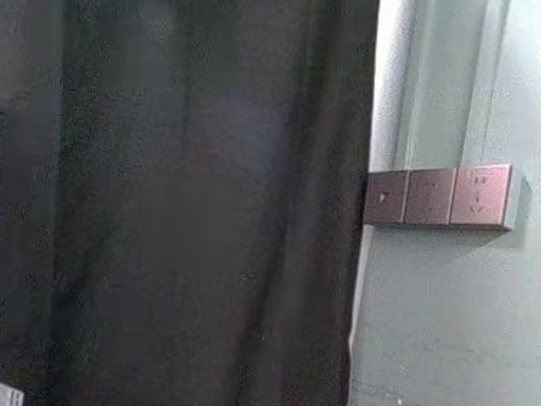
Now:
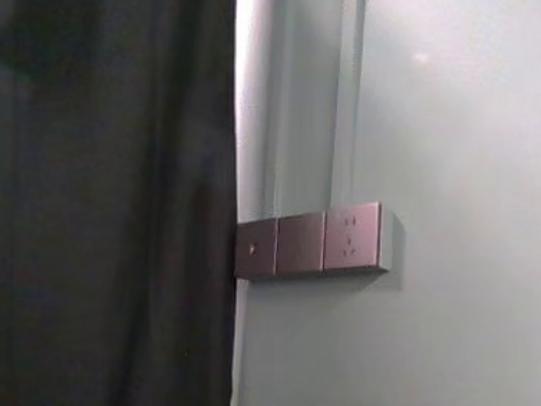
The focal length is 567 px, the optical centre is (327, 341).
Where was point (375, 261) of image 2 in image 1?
[500, 220]
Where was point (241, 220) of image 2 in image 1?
[373, 169]
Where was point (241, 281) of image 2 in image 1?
[368, 227]
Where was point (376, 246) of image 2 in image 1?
[503, 205]
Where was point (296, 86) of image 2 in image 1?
[437, 39]
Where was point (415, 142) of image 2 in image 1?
out of view
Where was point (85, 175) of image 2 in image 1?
[240, 123]
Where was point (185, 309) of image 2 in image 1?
[317, 249]
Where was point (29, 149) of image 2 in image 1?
[196, 99]
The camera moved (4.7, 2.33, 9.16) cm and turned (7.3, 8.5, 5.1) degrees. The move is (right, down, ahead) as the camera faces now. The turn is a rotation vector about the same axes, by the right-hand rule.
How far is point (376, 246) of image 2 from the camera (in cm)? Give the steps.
Same point in image 1: (503, 205)
Lens distortion: small
Corrected for the turn = (503, 205) rotated by (-7.3, -8.5, -5.1) degrees = (403, 272)
Shift in x = 403 - 376 = 27 px
Pixels from centre = 403 - 327 = 76 px
Depth = (focal length × move right - pixels from centre × move ahead) / shift = (567 × 4.7 - 76 × 9.16) / 27 = (2664.9 - 696.16) / 27 = 1968.74 / 27 = 72.9 cm
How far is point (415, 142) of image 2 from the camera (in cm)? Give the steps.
Same point in image 1: out of view, so can't triangulate
Depth ≈ 76.1 cm
